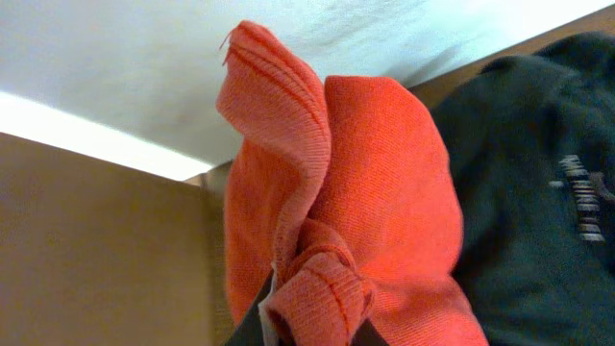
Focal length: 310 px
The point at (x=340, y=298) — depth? 7.0 centimeters
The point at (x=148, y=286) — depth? 33.6 centimeters
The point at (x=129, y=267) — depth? 32.5 centimeters
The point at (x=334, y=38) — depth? 27.0 centimeters
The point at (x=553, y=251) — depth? 15.3 centimeters
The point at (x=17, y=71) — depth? 24.7 centimeters
